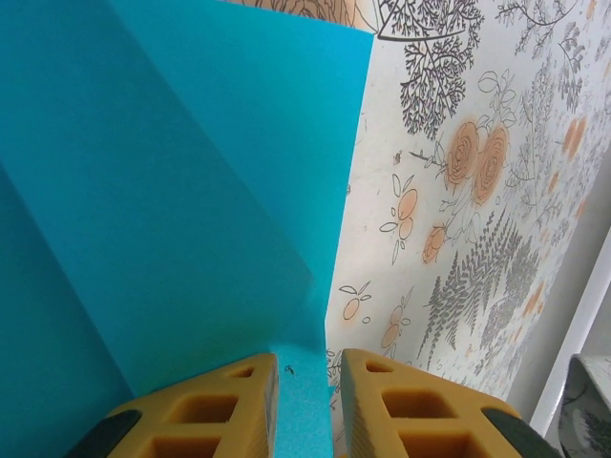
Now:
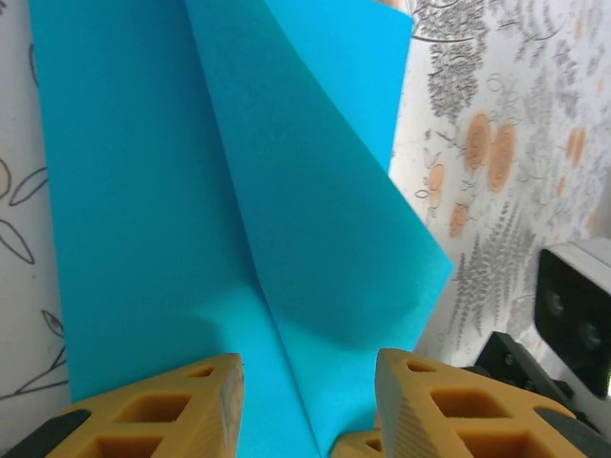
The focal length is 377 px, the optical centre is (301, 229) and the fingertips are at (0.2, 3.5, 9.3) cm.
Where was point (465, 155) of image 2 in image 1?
[446, 171]
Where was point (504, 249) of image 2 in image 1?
[486, 259]
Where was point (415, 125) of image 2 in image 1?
[382, 149]
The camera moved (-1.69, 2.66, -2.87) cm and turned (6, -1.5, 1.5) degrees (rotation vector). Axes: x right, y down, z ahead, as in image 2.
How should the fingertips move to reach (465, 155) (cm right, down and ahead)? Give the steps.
Same point in image 1: (446, 171)
Lens distortion: small
With the camera's turn undone = (446, 171) rotated by (-6, 1.5, -1.5) degrees = (455, 207)
Disparity in y = 207 - 155 = 52 px
Pixels from centre = 207 - 229 = -22 px
Depth = (focal length · move down - pixels from centre · move ahead) / disparity = (377 · 2.66 - (-22) · (-2.87)) / 52 = (1002.82 - 63.14) / 52 = 939.68 / 52 = 18.1 cm
Right of the camera = (x - centre x) · depth / focal length = (465 - 301) · 18.1 / 377 = 7.9 cm
Down from the camera = (y - centre y) · depth / focal length = (155 - 229) · 18.1 / 377 = -3.6 cm
From the fingertips = (right, down, depth) - fingertips = (7.9, -3.6, 18.1) - (0.2, 3.5, 9.3) = (7.7, -7.1, 8.8) cm
Between the fingers? no
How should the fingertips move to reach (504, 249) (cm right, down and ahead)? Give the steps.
Same point in image 1: (486, 259)
Lens distortion: small
With the camera's turn undone = (486, 259) rotated by (-6, 1.5, -1.5) degrees = (502, 295)
Disparity in y = 295 - 249 = 46 px
Pixels from centre = 295 - 229 = 66 px
Depth = (focal length · move down - pixels from centre · move ahead) / disparity = (377 · 2.66 - 66 · (-2.87)) / 46 = (1002.82 - (-189.42)) / 46 = 1192.24 / 46 = 25.9 cm
Right of the camera ≈ 14.1 cm
Down from the camera ≈ 1.4 cm
From the fingertips = (right, down, depth) - fingertips = (14.1, 1.4, 25.9) - (0.2, 3.5, 9.3) = (13.9, -2.1, 16.6) cm
Between the fingers? no
